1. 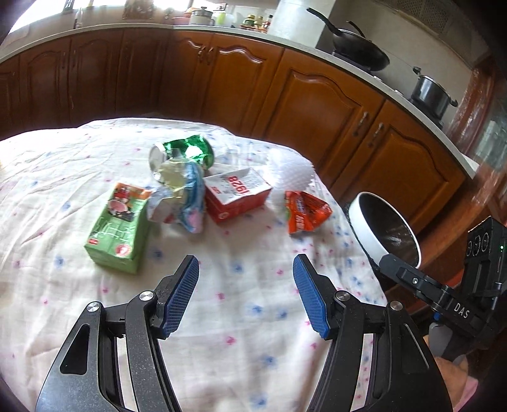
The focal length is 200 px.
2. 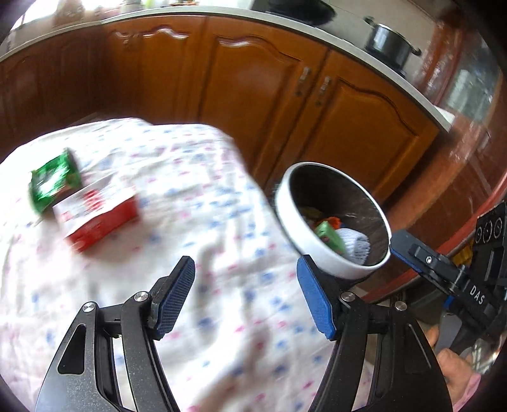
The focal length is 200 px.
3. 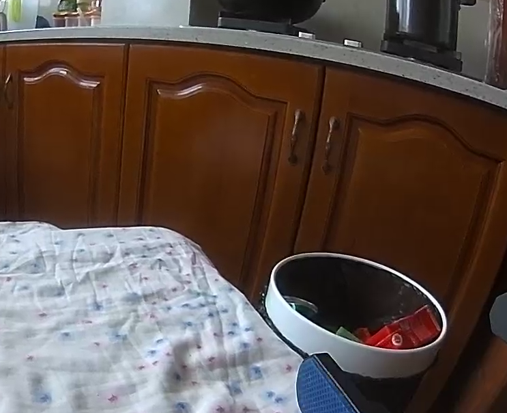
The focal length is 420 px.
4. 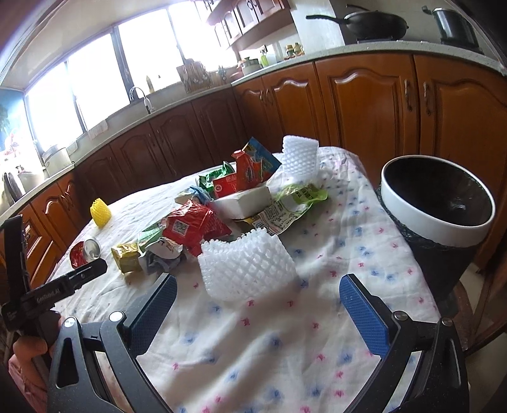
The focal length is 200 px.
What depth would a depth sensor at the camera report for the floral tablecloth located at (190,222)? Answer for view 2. 191 mm
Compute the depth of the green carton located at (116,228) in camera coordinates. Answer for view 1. 141 mm
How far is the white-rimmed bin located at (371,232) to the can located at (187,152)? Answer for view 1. 289 mm
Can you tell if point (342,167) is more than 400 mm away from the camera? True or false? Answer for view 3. True
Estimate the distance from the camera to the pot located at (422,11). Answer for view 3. 852 mm
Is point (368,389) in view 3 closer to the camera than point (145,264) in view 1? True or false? False
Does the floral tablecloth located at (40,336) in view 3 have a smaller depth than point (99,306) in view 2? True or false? False
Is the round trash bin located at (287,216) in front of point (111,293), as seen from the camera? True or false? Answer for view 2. False
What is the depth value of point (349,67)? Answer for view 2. 391 mm
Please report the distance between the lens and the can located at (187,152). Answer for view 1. 246 mm
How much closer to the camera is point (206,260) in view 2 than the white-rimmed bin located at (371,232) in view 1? 81 mm
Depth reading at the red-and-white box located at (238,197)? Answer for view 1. 211 mm
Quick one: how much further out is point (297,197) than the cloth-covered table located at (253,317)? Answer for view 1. 74 mm
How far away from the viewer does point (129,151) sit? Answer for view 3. 935 mm
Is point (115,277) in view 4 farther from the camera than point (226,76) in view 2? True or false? False
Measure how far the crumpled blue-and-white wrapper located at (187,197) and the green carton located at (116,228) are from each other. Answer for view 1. 70 mm
